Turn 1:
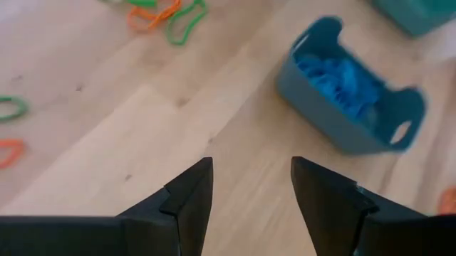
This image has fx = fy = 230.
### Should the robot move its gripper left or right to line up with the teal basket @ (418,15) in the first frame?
right

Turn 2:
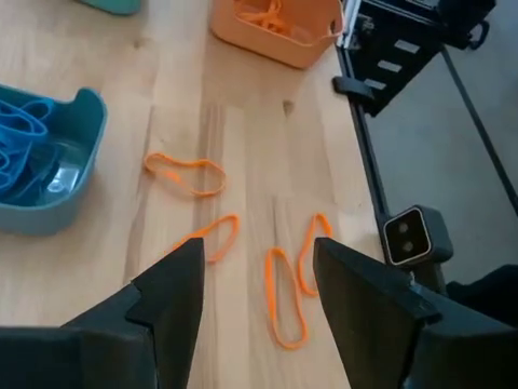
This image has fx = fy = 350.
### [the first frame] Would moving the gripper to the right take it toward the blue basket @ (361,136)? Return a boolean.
true

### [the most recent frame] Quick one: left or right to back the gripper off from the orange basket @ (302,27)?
left

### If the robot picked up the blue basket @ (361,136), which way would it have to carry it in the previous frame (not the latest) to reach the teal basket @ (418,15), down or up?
up

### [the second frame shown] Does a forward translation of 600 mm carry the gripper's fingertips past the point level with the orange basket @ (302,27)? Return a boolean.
true

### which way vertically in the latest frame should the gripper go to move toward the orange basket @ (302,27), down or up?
up

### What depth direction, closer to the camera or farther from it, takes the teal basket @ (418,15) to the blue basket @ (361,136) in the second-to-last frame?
closer

